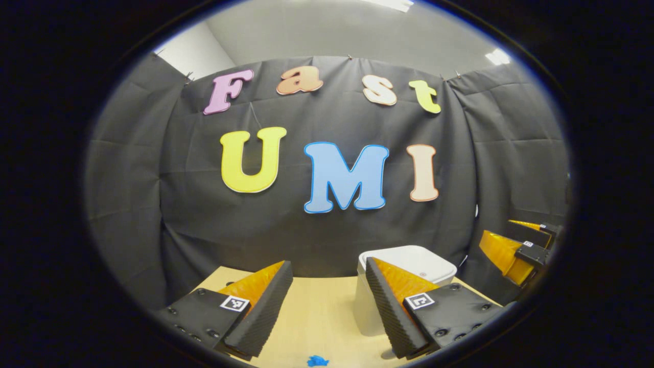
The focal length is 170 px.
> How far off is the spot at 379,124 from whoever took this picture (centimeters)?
76.7 cm
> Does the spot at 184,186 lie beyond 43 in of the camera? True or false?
false
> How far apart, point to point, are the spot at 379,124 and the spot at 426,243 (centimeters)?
79.6 cm
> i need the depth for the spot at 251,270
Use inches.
27.7 in
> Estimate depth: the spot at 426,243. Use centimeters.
76.4 cm
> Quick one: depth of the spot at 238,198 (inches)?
27.6 in
